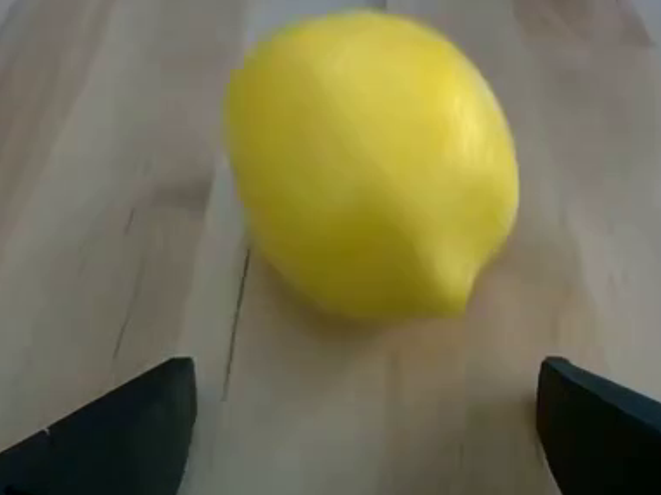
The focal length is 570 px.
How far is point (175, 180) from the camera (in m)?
0.146
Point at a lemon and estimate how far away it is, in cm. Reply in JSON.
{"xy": [371, 151], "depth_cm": 8.8}
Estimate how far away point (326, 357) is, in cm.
11.7
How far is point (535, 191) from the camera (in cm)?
14.7
